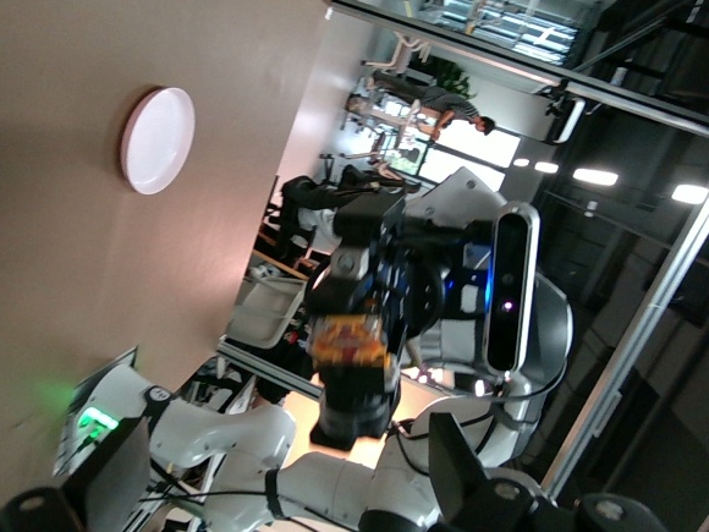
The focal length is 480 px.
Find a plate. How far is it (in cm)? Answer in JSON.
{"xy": [159, 133], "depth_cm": 80.6}
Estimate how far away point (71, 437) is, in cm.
91.3
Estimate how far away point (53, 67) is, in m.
0.557
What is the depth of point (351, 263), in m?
0.254
